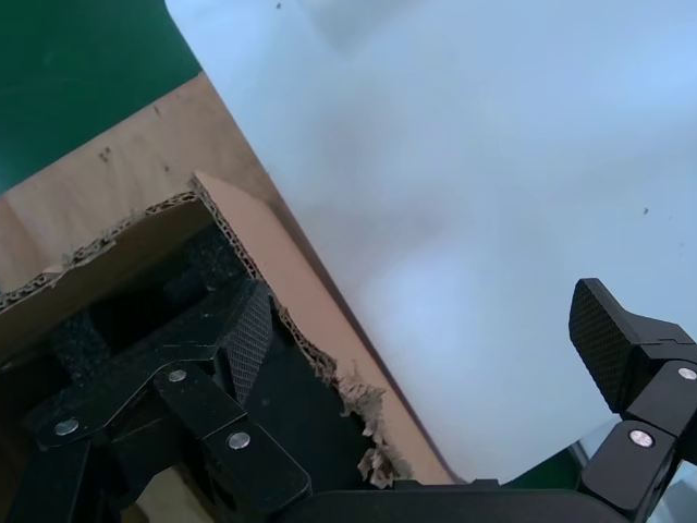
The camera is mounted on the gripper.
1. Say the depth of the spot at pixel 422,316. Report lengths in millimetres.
About 462 mm.
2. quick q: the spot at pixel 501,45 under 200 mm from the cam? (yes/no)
No.
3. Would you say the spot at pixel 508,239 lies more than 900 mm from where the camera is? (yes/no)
No.
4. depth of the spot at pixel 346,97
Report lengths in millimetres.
About 452 mm.
